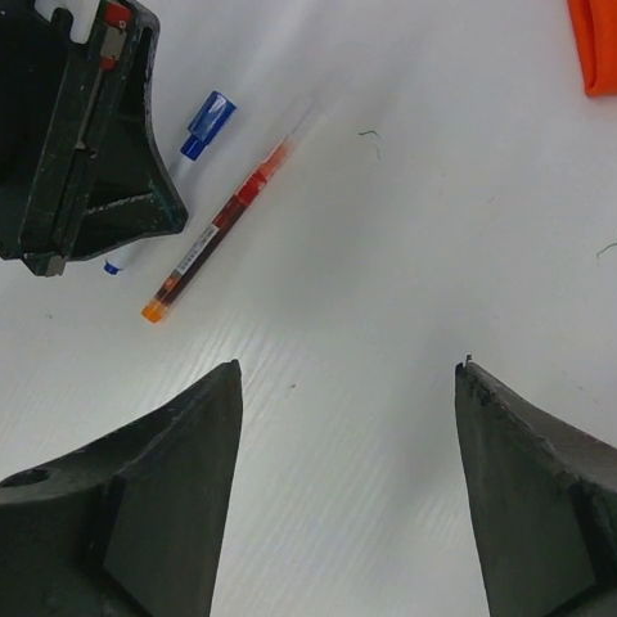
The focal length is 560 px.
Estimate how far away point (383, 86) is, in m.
0.29
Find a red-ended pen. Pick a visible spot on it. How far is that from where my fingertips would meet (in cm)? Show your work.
Where the fingertips would meet: at (347, 373), depth ~ 15.0 cm
Red-ended pen: at (255, 183), depth ~ 28.9 cm
Ahead = object depth - fingertip depth = 28.9 - 15.0 = 13.9 cm
Right of the fingertips ~ -5.0 cm
Down from the fingertips ~ -8.3 cm
Total distance = sqrt(ahead**2 + right**2 + down**2) = sqrt(13.9**2 + (-5.0)**2 + (-8.3)**2) = 16.9 cm
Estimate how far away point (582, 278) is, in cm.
27.2
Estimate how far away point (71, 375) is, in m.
0.28
